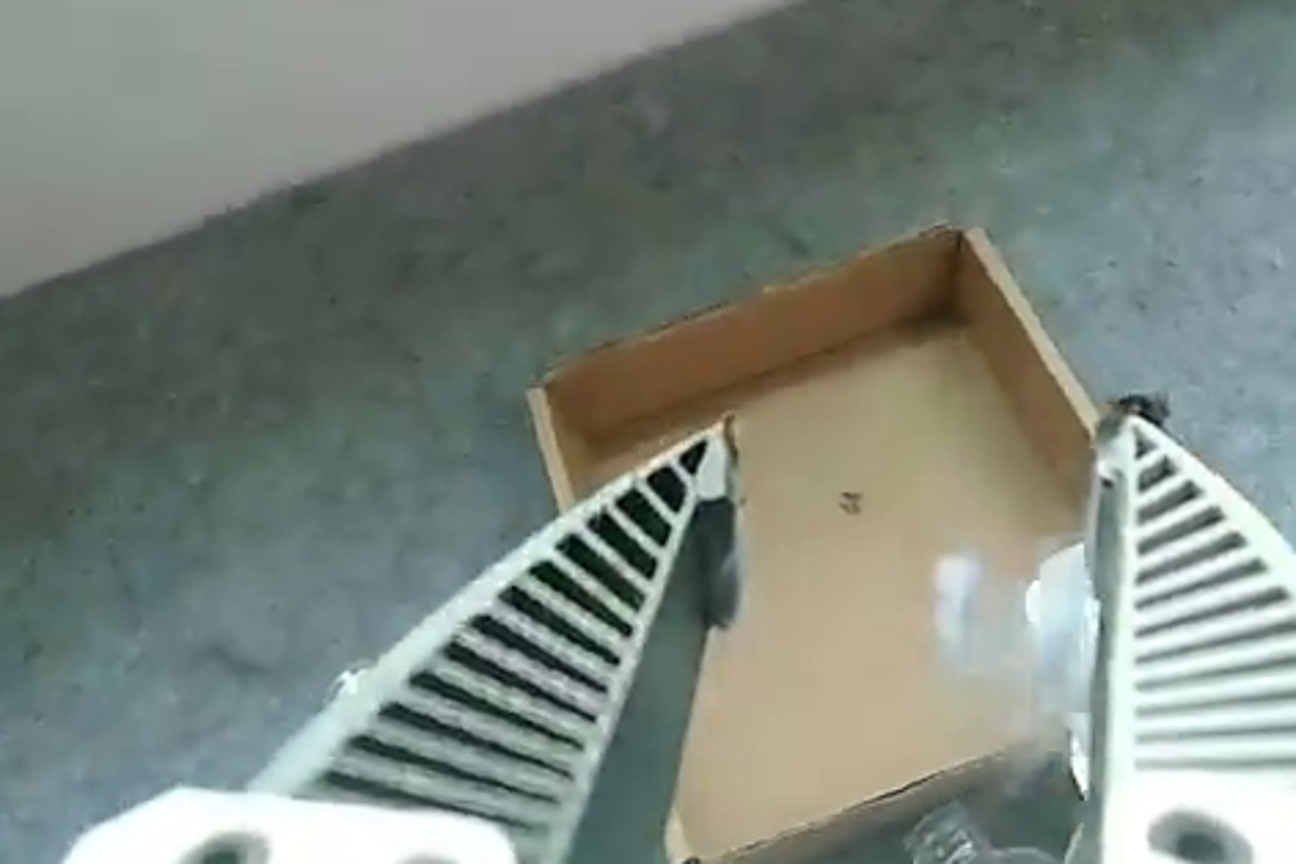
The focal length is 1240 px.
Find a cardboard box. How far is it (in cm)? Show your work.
Pixel: (906, 408)
Edges: (762, 293), (940, 790)
Size in the image = sqrt((940 - 762)^2 + (790 - 293)^2) = 528 px
Real size: about 16.0 cm
Depth = focal length * real size / size in the image = 1240 * 16.0 / 528 = 37.6 cm
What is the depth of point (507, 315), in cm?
45.9
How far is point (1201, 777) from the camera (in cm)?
8.2
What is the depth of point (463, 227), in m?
0.488
